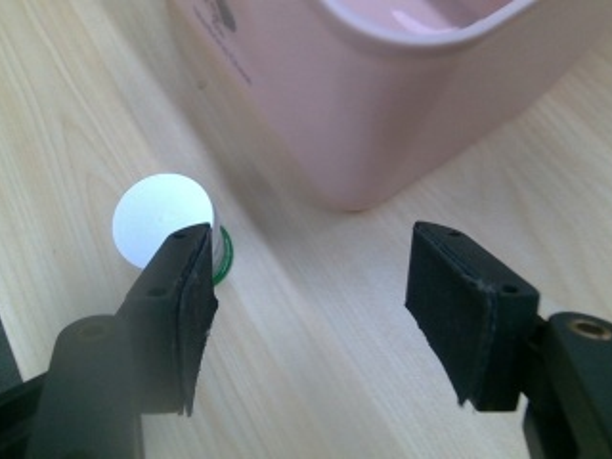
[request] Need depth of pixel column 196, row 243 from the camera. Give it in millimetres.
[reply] 92 mm
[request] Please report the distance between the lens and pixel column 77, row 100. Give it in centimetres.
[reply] 23.6 cm
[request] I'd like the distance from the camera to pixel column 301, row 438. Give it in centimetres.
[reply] 18.5 cm
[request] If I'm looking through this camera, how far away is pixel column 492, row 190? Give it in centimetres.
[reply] 22.3 cm
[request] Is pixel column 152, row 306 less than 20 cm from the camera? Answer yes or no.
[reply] Yes
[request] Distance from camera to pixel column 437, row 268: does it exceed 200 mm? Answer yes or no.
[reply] No
